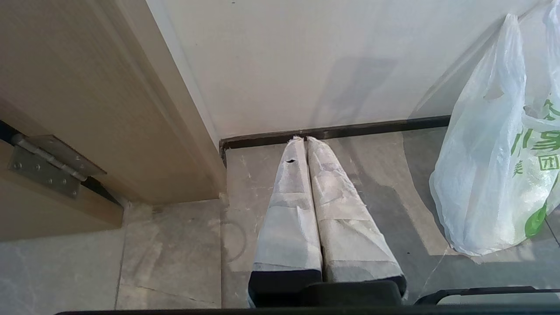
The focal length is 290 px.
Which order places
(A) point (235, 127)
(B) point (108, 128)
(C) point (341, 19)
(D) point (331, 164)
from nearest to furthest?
(D) point (331, 164), (B) point (108, 128), (C) point (341, 19), (A) point (235, 127)

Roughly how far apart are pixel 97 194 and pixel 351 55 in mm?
622

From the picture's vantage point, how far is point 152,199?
0.708 m

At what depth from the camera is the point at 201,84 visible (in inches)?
23.59

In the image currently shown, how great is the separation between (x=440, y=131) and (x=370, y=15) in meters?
0.497

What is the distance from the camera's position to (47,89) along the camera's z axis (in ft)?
1.157

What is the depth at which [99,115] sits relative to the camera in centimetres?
40.8

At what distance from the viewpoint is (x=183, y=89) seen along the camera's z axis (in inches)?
18.61

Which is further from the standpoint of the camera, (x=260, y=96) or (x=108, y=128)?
(x=260, y=96)

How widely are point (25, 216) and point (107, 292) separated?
0.237 m

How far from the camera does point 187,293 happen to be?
654 mm

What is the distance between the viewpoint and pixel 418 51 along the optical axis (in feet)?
1.891

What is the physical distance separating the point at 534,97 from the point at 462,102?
4.82 inches

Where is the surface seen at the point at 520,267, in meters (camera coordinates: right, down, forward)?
(0.557, 0.241, 0.659)

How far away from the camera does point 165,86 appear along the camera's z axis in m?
0.389

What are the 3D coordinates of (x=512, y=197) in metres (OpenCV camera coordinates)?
(0.480, 0.071, 0.586)

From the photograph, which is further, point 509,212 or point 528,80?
point 509,212

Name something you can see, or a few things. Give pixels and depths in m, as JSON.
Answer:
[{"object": "metal hinge", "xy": [48, 164], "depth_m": 0.512}]
